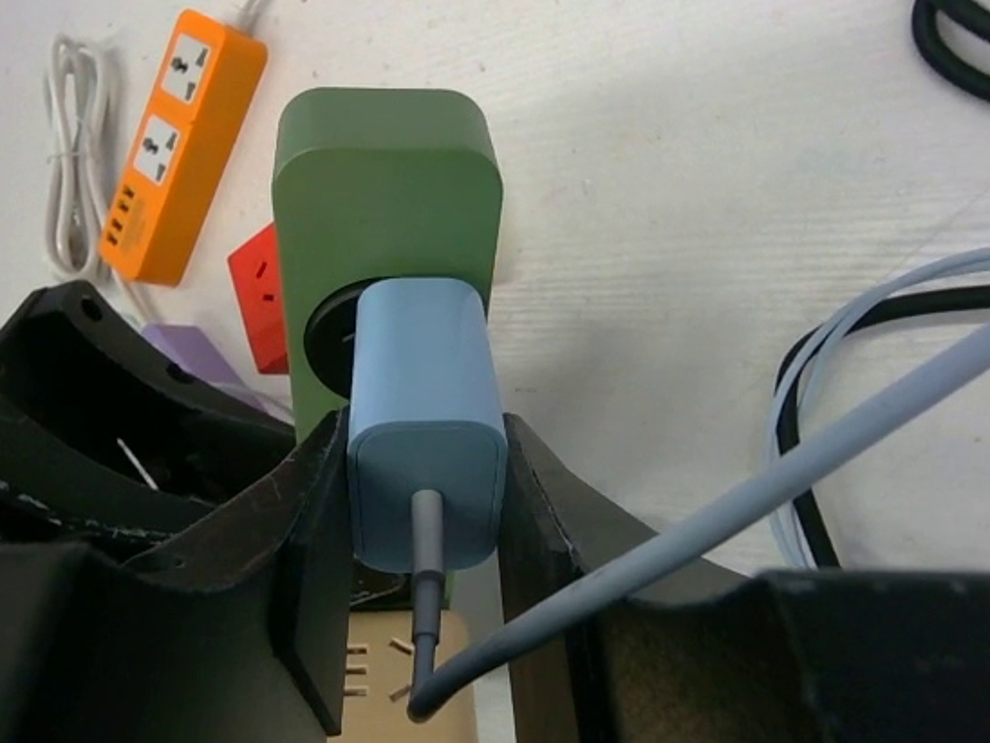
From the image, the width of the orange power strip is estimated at 5.6 centimetres.
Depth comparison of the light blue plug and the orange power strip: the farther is the orange power strip.
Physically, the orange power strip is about 15.3 centimetres in length.
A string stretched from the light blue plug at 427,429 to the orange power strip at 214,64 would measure 33.7 centimetres.
